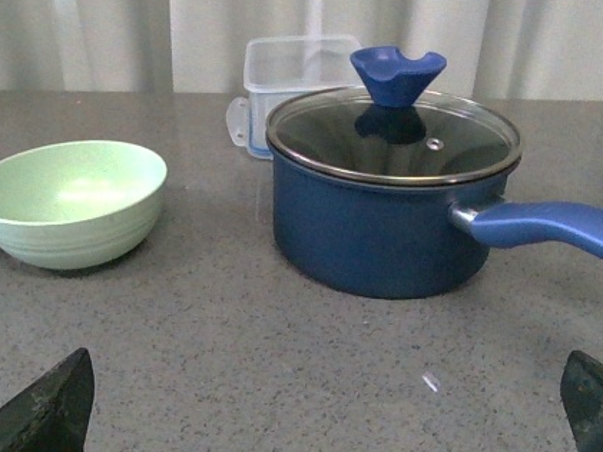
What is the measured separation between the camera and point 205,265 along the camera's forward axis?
0.395 m

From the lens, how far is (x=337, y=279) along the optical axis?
1.210 feet

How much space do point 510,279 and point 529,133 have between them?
309 millimetres

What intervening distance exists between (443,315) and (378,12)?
48.4cm

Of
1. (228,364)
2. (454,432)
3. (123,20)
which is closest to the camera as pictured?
(454,432)

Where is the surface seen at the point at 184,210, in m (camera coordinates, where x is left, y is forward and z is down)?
(0.096, 0.463, -0.012)

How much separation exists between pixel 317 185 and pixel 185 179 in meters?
0.209

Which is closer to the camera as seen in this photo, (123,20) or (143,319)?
(143,319)

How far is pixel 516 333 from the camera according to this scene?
0.345 metres

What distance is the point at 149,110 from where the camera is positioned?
2.224ft

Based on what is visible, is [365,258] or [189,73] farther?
[189,73]

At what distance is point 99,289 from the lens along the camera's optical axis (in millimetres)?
368

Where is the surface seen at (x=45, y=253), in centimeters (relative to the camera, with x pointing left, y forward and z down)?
(16.3, 35.2, 1.8)

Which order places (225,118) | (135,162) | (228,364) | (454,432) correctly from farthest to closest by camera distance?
1. (225,118)
2. (135,162)
3. (228,364)
4. (454,432)

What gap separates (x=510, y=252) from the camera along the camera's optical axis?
422 millimetres

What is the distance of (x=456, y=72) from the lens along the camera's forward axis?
744mm

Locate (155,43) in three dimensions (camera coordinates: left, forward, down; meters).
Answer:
(0.192, 0.740, -0.239)

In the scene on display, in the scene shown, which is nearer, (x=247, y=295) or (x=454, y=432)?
(x=454, y=432)

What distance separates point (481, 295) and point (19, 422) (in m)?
0.339

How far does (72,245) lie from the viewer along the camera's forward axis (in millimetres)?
351

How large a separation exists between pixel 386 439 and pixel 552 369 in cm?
11.1

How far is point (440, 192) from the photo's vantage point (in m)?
0.324

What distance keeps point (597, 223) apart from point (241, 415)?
19.3 cm
